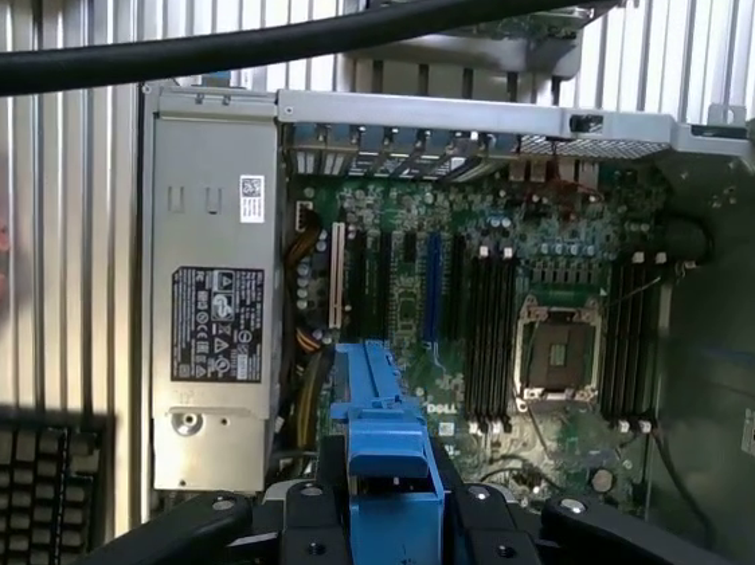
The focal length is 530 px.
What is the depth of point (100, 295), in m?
0.456
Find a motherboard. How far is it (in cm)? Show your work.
Pixel: (507, 287)
Edge pixels: (306, 325), (655, 339)
Size in the image = √((655 − 306)² + (339 − 325)²) = 349 px
Physical size ≈ 31.1 cm
Distance from the camera = focal length × physical size / size in the image = 530 × 31.1 / 349 = 47.2 cm
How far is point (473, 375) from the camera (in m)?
0.459
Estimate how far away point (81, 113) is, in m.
0.438
